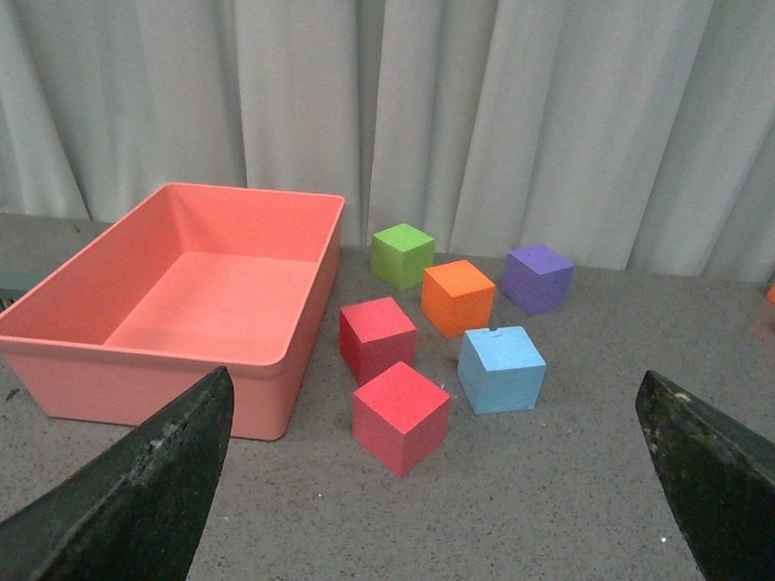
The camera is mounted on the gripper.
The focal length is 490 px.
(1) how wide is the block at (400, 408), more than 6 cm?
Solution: yes
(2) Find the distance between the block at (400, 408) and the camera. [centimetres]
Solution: The depth is 39.1 cm.
